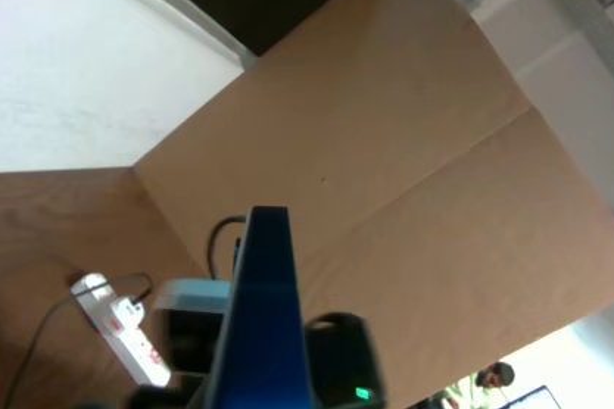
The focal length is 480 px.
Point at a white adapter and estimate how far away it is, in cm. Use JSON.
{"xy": [115, 315], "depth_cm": 68.9}
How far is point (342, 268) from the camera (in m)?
1.049
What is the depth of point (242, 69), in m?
1.008
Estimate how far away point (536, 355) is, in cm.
333.1
